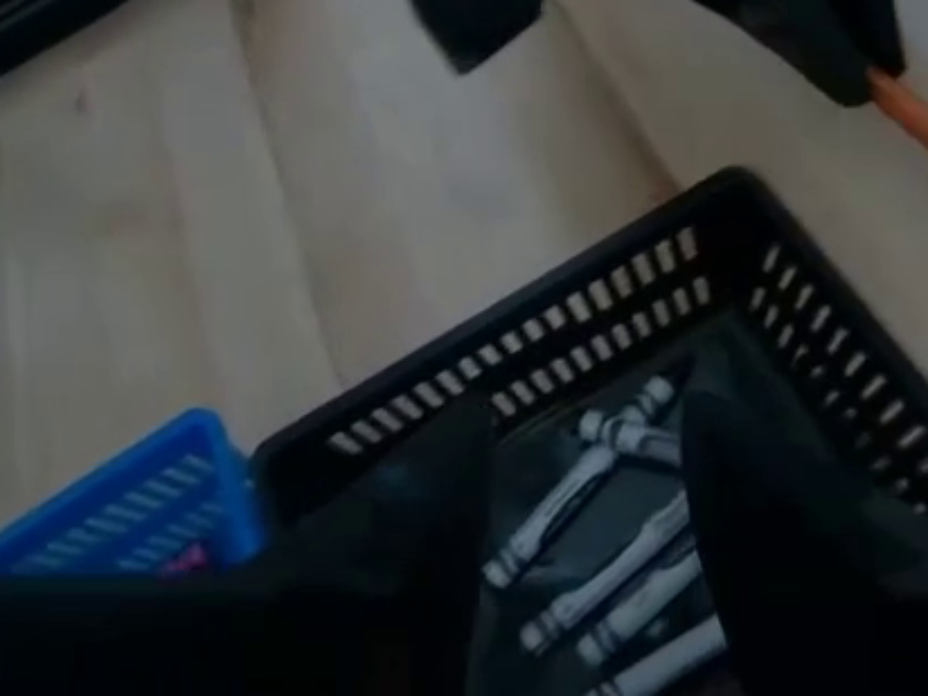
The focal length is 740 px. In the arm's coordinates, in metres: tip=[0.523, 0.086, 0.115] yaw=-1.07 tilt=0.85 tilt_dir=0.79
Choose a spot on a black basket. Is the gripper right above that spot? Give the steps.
Black basket: at (854, 393)
Where the gripper would land: (686, 524)
Gap right in the picture ≈ 0.047 m
Gap up in the picture ≈ 0.026 m
Picture right, in the arm's axes = (cos(yaw), sin(yaw)) = (cos(-1.07), sin(-1.07)) = (0.480, -0.877)
Picture up, in the arm's axes = (-sin(yaw), cos(yaw)) = (0.877, 0.480)
Move = gap right * picture right + gap up * picture up = 0.047 * (0.480, -0.877) + 0.026 * (0.877, 0.480) = (0.045, -0.029) m
New position = tip + move = (0.523, 0.086) + (0.045, -0.029) = (0.568, 0.057) m
Distance to move = sqrt(0.045^2 + (-0.029)^2) = 0.054 m
Lined up (within 0.02 m)? 0.054 >= 0.02, so no
